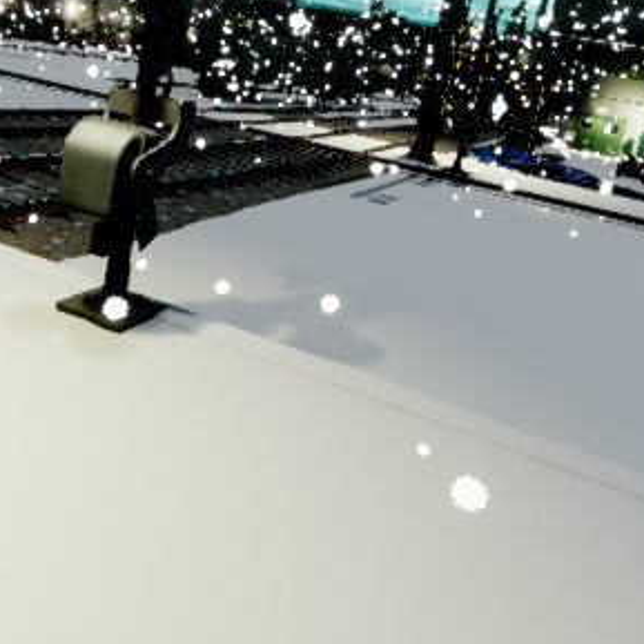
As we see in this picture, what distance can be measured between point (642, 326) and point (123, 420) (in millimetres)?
7998

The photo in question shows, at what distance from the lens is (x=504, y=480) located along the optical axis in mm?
5140

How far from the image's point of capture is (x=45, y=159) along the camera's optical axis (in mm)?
11612

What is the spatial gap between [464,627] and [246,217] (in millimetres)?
8837

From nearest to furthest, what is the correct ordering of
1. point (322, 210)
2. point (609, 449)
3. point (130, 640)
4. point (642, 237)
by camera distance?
1. point (130, 640)
2. point (609, 449)
3. point (322, 210)
4. point (642, 237)

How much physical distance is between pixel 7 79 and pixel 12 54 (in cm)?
1537

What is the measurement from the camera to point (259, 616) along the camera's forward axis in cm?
356

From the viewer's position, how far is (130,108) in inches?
227

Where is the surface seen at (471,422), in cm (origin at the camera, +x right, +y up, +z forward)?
(110, -69, 575)

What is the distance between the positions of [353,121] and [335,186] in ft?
57.3

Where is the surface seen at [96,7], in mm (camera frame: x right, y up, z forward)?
(-21989, 30411, 63496)

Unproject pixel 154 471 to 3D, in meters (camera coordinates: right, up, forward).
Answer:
(-0.98, -0.82, 4.35)

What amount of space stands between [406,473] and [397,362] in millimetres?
2503

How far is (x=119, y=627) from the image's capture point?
10.9 feet

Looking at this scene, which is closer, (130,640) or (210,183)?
(130,640)

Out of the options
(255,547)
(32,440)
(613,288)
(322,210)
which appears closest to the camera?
(255,547)

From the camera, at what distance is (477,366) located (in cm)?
768

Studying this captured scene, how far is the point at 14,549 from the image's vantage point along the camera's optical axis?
3.55 m

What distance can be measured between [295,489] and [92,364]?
189 centimetres

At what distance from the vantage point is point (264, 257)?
9.83m

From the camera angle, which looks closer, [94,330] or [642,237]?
[94,330]

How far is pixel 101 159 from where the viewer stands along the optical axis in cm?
525

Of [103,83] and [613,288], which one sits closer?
[613,288]
